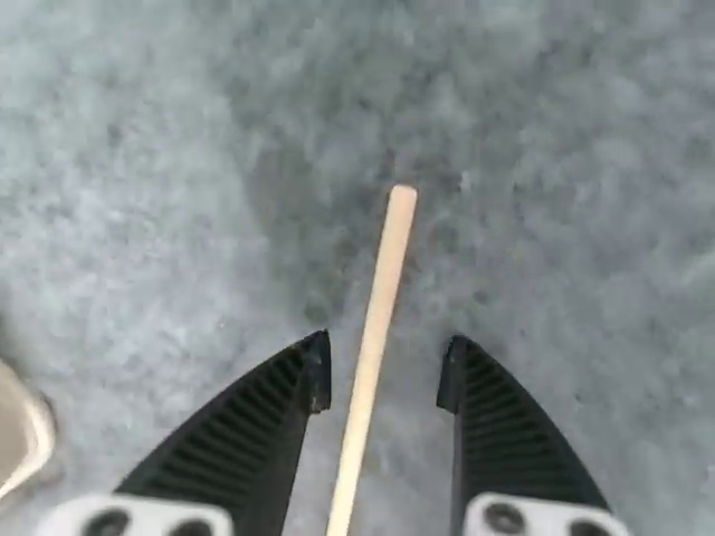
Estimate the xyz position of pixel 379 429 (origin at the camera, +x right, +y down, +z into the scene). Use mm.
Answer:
(3, 44, 138)

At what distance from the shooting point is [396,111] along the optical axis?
0.112 m

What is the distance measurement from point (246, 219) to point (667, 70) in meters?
0.099

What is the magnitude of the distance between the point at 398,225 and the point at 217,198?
45 millimetres

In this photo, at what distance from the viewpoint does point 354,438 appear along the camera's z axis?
0.140 meters

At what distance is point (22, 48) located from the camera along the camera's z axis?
0.114m

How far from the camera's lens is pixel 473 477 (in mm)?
84

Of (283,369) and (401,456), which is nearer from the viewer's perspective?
(283,369)

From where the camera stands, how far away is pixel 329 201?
0.120 m

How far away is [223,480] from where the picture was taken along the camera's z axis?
0.272ft

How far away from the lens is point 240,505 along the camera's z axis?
0.079 metres

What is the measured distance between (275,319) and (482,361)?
0.054 m

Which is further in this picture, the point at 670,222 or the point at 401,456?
the point at 401,456

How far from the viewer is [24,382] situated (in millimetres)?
147

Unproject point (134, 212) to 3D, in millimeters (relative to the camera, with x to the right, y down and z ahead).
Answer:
(-59, -14, 126)

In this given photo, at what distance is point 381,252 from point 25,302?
0.325ft

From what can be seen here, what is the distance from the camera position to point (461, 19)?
0.105 metres

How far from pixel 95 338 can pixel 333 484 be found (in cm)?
7.8

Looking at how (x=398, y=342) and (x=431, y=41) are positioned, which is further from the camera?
(x=398, y=342)

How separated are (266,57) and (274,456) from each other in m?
0.083

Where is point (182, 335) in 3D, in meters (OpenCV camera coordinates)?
(-0.050, 0.018, 0.137)
